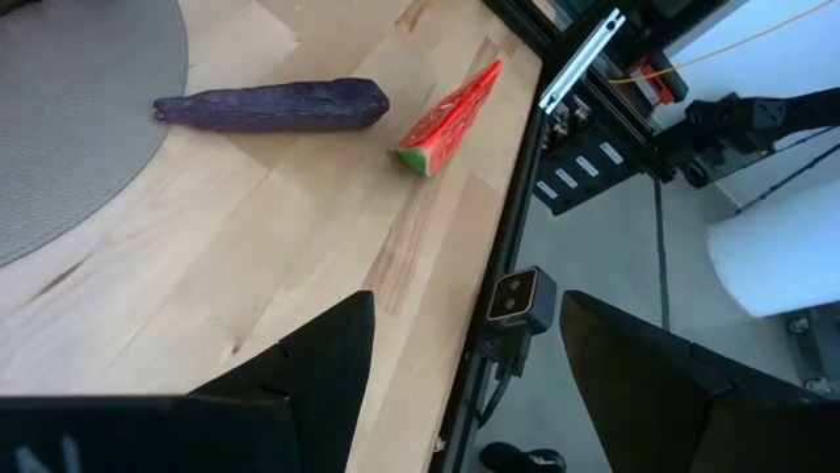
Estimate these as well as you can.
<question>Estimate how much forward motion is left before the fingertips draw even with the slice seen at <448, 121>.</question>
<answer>252 mm</answer>
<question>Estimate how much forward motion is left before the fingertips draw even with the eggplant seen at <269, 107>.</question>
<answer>197 mm</answer>
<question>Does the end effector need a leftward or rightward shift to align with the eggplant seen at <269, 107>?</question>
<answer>Left</answer>
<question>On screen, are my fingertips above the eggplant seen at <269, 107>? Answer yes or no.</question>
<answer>No</answer>
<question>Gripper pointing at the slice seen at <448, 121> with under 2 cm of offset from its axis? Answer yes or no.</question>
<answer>No</answer>
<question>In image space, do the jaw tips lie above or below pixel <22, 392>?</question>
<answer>Above</answer>
